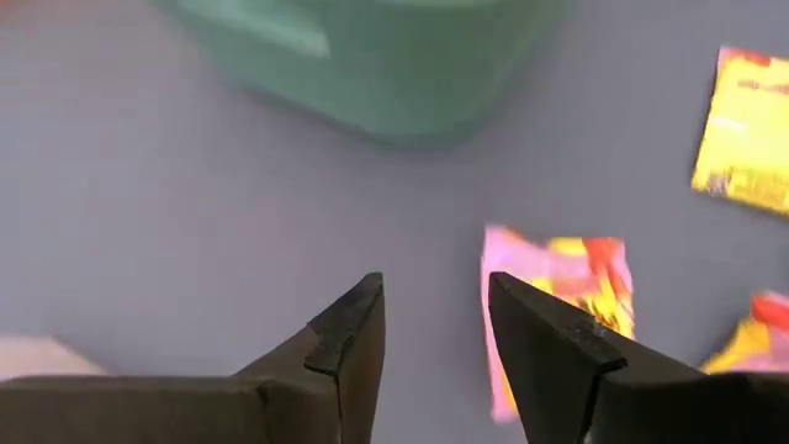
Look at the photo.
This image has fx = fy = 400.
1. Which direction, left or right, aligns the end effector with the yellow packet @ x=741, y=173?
Confirmed: right.
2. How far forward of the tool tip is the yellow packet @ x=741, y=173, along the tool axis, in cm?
9.0 cm more.
